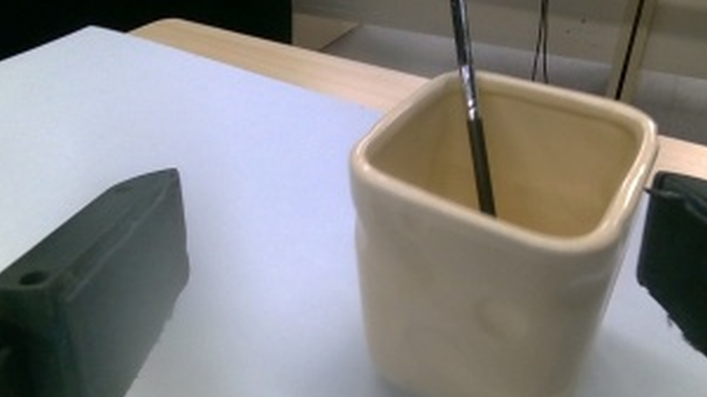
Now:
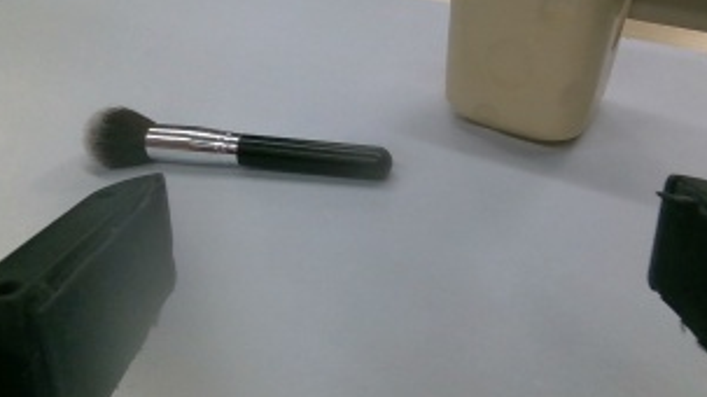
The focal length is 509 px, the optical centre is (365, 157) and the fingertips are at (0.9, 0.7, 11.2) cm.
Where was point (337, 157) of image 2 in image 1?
out of view
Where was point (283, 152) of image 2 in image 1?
out of view
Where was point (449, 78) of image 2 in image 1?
[368, 335]
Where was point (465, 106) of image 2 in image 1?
[392, 375]
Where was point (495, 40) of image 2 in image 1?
[419, 326]
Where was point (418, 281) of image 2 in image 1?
out of view
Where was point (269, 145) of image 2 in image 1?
out of view
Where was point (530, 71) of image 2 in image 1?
[472, 377]
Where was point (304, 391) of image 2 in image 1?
out of view
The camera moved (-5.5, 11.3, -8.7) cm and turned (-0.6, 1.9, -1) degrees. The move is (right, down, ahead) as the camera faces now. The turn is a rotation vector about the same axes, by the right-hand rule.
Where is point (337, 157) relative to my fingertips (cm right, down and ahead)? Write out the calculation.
In image 1: out of view, so can't triangulate
Depth by eye ≈ 25.5 cm
Right of the camera = (x - centre x) · depth / focal length = (337 - 365) · 25.5 / 509 = -1.4 cm
Down from the camera = (y - centre y) · depth / focal length = (157 - 157) · 25.5 / 509 = 0.0 cm
From the fingertips = (right, down, depth) - fingertips = (-1.4, 0.0, 25.5) - (0.9, 0.7, 11.2) = (-2.3, -0.7, 14.3) cm
If I closed now, would that point be between the fingertips? no
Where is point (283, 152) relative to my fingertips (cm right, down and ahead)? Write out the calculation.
In image 1: out of view, so can't triangulate
Depth by eye ≈ 26.0 cm
Right of the camera = (x - centre x) · depth / focal length = (283 - 365) · 26.0 / 509 = -4.2 cm
Down from the camera = (y - centre y) · depth / focal length = (152 - 157) · 26.0 / 509 = -0.3 cm
From the fingertips = (right, down, depth) - fingertips = (-4.2, -0.3, 26.0) - (0.9, 0.7, 11.2) = (-5.1, -1.0, 14.8) cm
If I closed now, would that point be between the fingertips? no
